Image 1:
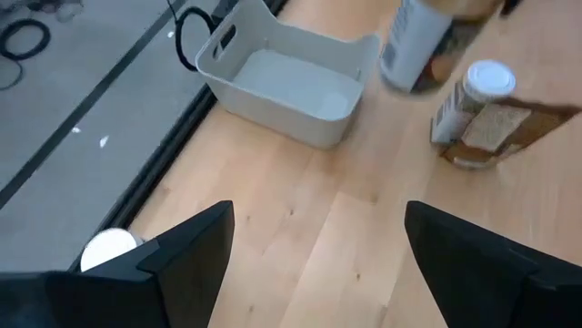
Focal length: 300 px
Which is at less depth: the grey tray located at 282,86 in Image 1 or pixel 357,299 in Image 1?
Pixel 357,299 in Image 1.
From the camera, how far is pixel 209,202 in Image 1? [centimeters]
Around 35.4 centimeters.
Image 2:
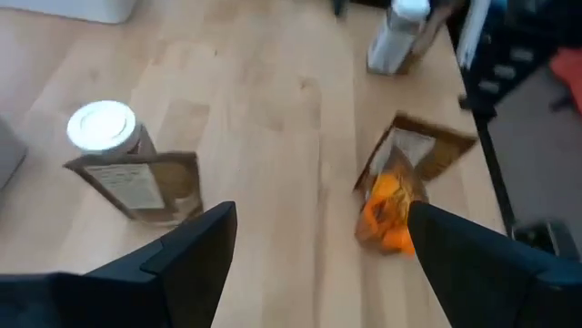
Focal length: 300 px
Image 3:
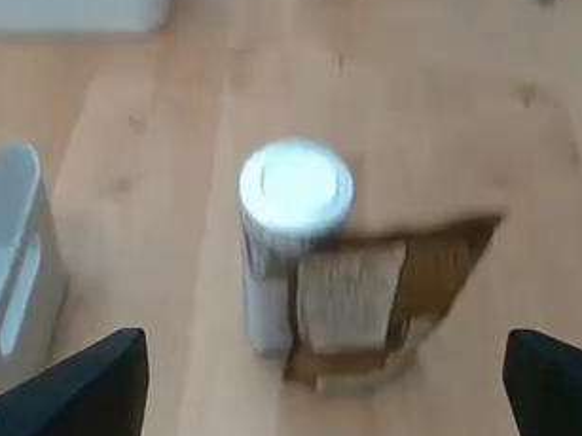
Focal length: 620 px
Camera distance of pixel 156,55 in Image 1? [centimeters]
Around 159.1 centimeters.
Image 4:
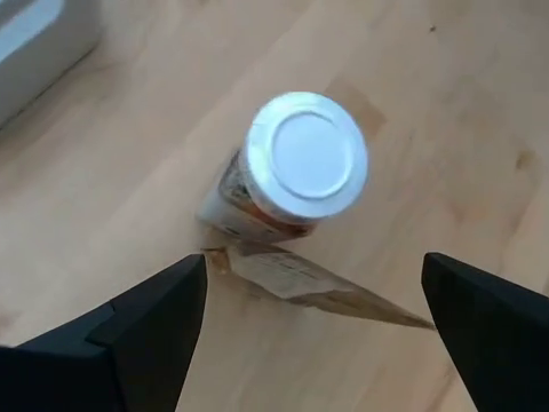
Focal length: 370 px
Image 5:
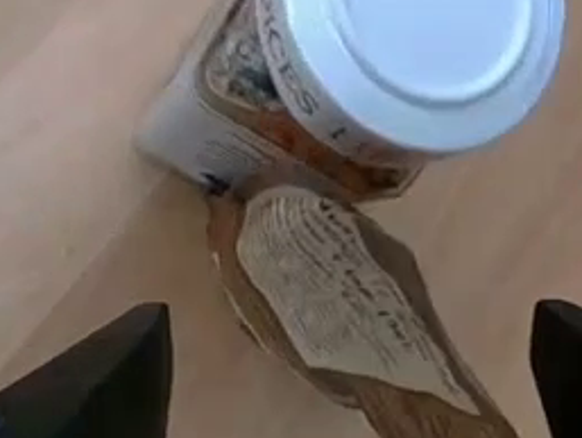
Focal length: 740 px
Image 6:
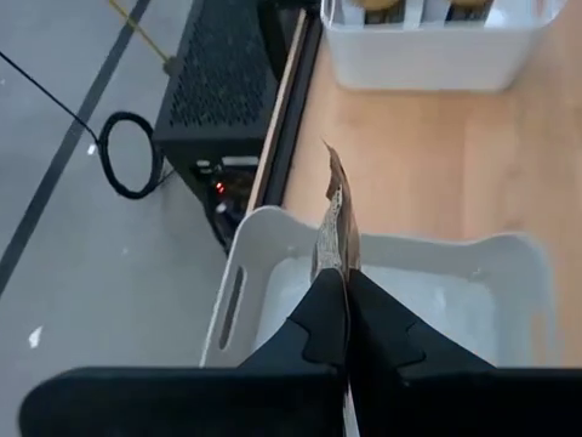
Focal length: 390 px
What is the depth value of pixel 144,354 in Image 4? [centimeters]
Around 7.2 centimeters.
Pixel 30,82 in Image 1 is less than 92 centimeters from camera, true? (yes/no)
No.
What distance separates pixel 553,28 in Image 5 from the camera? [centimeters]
Around 10.6 centimeters.
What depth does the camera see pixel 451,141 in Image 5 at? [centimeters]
Around 9.9 centimeters.
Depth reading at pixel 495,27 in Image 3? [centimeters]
Around 48.3 centimeters.
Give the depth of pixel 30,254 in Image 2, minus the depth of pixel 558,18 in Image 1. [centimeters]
-19.9 centimeters.
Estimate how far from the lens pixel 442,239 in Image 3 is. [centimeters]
Around 22.0 centimeters.
